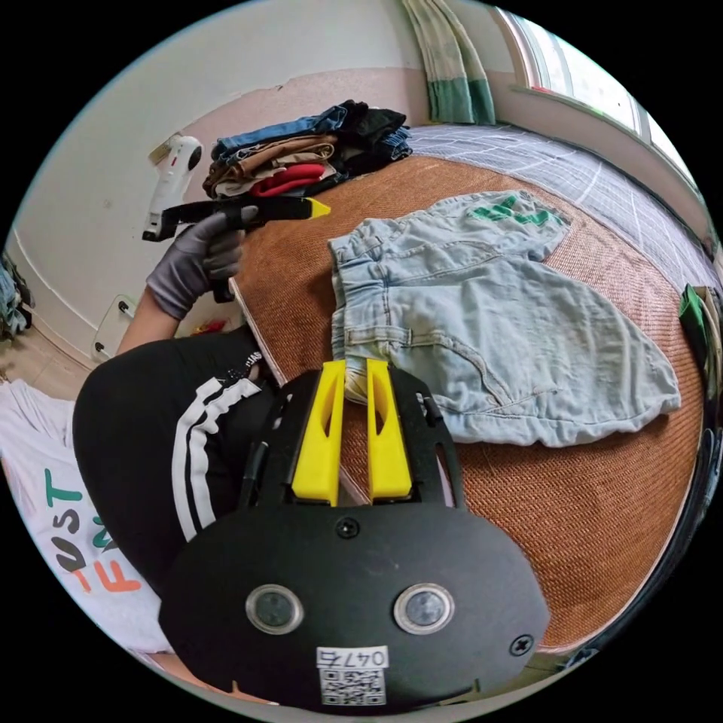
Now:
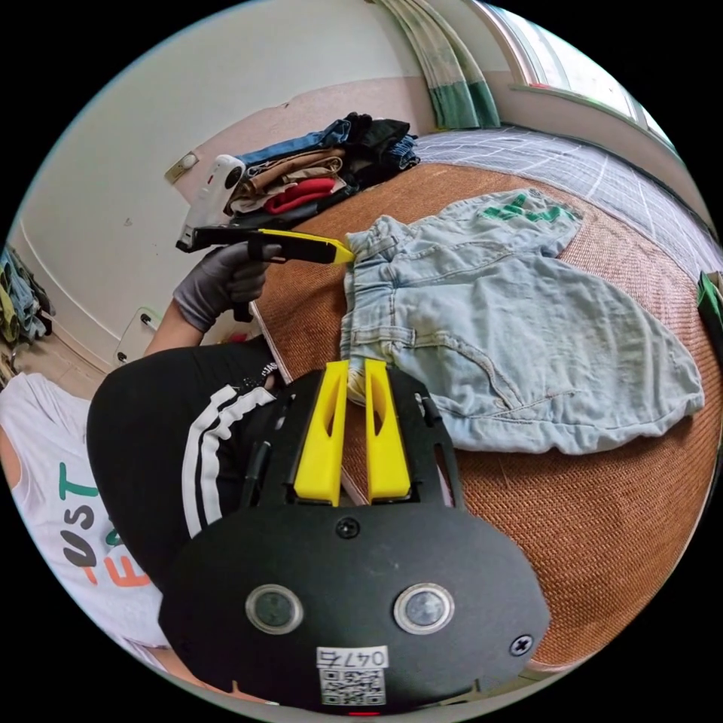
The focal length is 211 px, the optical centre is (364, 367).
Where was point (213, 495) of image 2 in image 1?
[204, 491]
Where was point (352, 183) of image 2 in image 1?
[341, 170]
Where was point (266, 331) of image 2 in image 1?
[253, 322]
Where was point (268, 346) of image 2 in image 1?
[254, 337]
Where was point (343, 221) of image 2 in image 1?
[331, 210]
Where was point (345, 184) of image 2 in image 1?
[335, 172]
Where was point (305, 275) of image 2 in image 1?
[292, 263]
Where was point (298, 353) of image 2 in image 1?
[286, 344]
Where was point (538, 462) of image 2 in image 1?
[520, 451]
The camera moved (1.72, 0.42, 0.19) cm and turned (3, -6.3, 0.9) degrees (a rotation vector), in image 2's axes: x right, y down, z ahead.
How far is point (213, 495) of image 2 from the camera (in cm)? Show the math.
Match in image 1: (204, 491)
Lens distortion: too large to triangulate
Estimated depth ~ 17.5 cm
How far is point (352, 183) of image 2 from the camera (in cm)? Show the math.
Match in image 1: (341, 170)
Lens distortion: too large to triangulate
Estimated depth ~ 58.9 cm
